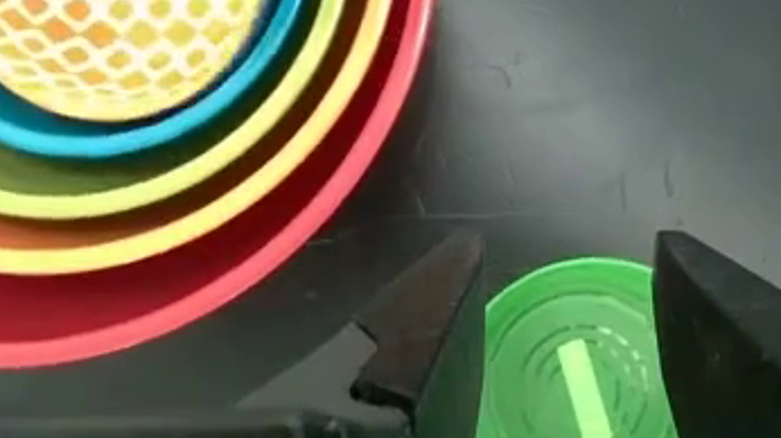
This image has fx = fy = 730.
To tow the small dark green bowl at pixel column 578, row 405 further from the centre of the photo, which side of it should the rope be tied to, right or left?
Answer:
Right.
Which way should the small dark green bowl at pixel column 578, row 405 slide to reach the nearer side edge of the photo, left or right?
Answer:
Right.
